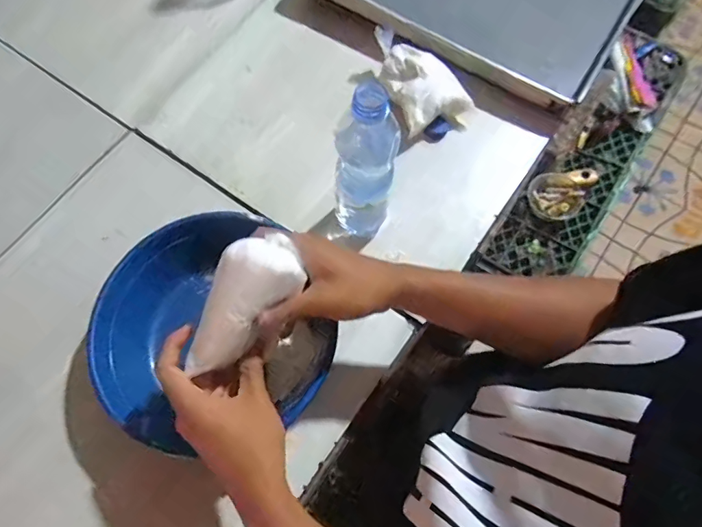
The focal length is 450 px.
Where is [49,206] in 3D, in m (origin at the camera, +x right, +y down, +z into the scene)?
(-0.479, -0.091, 0.705)

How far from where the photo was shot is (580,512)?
0.237 m

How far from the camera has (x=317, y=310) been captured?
1.324 feet

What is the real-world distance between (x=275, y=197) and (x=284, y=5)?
0.980 feet

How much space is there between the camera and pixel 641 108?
0.845m

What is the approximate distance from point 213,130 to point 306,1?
0.814 ft

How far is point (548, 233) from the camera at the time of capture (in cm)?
79.3

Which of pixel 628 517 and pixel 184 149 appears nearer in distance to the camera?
pixel 628 517

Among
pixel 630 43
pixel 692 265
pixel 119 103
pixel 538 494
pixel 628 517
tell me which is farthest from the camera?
pixel 630 43

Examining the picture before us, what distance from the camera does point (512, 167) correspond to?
2.189 ft

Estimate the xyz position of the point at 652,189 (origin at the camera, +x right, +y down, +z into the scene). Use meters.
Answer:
(1.086, -0.266, 1.682)

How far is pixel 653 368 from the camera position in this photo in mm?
248

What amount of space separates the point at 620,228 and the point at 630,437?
1.574 meters

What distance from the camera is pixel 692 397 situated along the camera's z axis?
0.225 meters

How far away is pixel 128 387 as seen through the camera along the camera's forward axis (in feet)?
1.543

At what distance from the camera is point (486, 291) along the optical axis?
416 mm

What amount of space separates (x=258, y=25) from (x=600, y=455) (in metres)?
0.718

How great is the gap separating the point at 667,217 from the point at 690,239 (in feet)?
0.338

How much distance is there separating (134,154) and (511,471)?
27.10 inches

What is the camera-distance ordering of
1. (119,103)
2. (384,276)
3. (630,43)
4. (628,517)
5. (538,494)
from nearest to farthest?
(628,517) → (538,494) → (384,276) → (119,103) → (630,43)

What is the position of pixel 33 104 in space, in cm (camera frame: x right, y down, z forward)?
(-49.1, -24.5, 68.6)

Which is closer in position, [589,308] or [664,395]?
[664,395]
